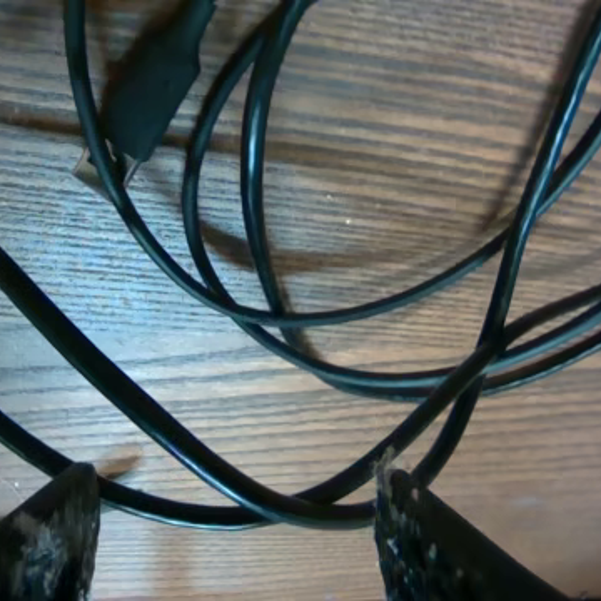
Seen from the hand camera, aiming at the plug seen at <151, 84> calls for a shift up.
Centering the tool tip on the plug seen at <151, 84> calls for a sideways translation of 2.0 centimetres left.
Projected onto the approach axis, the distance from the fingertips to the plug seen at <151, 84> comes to 6.2 centimetres.
